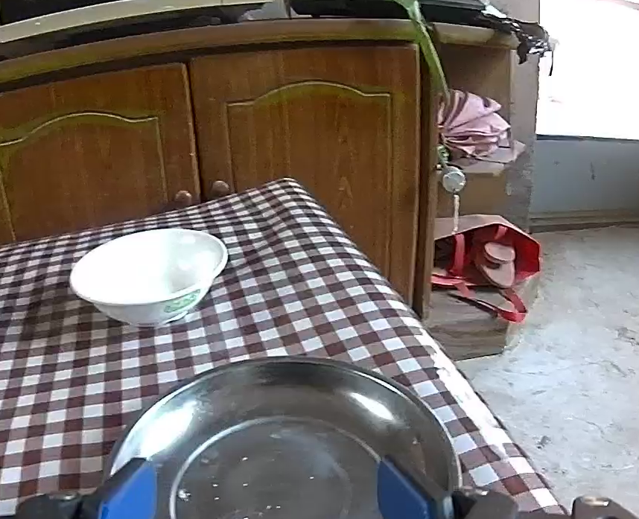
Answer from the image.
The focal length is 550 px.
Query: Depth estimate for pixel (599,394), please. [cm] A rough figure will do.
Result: 105 centimeters
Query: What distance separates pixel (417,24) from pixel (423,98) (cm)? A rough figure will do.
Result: 16 centimeters
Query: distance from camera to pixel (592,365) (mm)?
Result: 1134 millimeters
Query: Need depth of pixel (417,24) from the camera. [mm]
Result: 793 millimeters
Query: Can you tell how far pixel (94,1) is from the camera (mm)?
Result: 775 millimeters
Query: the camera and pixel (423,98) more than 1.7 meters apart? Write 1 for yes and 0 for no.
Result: 0
